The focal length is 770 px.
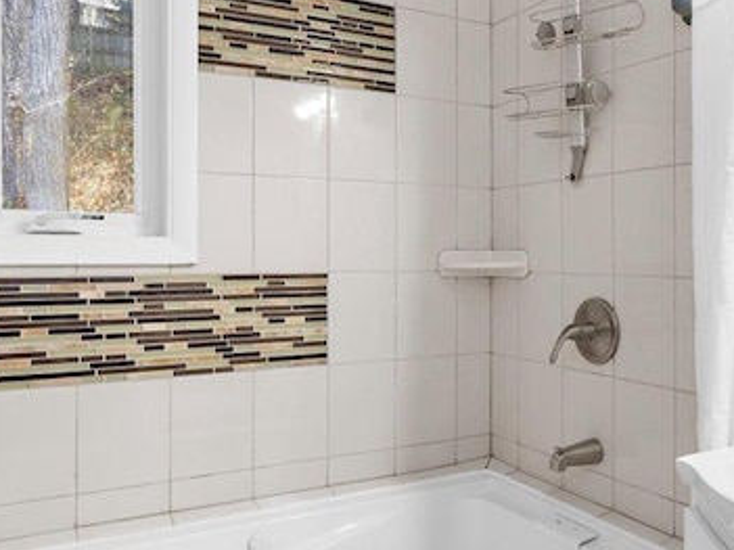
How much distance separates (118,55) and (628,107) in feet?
4.40

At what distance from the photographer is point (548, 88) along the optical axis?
2.12 m

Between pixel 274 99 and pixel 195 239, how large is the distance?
450mm

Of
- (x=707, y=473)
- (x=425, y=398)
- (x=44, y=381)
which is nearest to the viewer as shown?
(x=707, y=473)

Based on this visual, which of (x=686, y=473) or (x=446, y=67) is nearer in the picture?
(x=686, y=473)

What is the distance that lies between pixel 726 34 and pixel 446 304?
4.07 ft

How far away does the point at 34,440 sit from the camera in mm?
1984

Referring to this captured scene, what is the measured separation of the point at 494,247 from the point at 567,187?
0.42 m

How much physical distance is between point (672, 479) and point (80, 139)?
67.1 inches

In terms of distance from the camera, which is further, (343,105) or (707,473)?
(343,105)

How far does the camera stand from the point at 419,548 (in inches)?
85.4

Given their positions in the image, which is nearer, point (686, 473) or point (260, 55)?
point (686, 473)

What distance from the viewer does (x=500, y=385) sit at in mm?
2441

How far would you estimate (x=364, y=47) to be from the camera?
229 cm

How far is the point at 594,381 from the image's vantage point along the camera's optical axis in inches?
79.4

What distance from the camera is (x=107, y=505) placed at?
6.72 feet

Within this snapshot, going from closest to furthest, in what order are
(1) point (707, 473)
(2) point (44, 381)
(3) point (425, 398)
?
1. (1) point (707, 473)
2. (2) point (44, 381)
3. (3) point (425, 398)

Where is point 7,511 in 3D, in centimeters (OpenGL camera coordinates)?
(-84, -56, -196)

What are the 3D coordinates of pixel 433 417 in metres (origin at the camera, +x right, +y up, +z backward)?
(0.22, -0.45, -2.40)

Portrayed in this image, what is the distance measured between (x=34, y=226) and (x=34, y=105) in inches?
12.2

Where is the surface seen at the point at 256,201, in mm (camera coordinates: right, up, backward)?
(-294, 202, -2164)

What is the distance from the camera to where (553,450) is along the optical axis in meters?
2.18

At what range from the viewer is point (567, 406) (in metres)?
2.12
